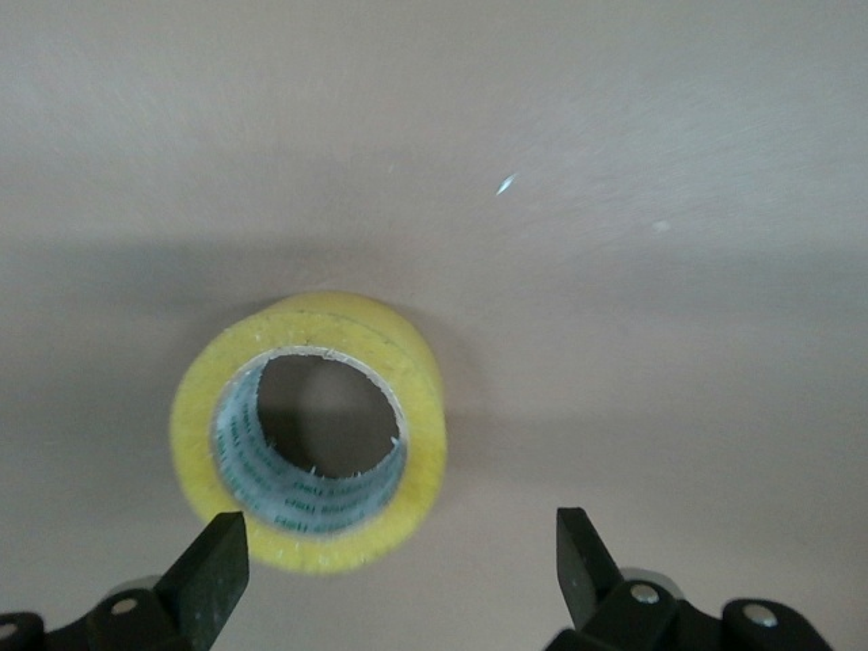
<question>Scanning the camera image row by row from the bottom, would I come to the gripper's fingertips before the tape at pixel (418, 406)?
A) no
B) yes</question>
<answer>B</answer>
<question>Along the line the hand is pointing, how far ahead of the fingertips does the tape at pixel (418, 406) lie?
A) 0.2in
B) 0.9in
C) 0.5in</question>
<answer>B</answer>
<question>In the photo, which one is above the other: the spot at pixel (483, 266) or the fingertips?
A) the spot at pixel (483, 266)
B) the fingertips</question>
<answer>A</answer>
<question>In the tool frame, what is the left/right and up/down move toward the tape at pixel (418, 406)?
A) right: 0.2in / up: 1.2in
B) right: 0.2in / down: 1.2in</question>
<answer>A</answer>
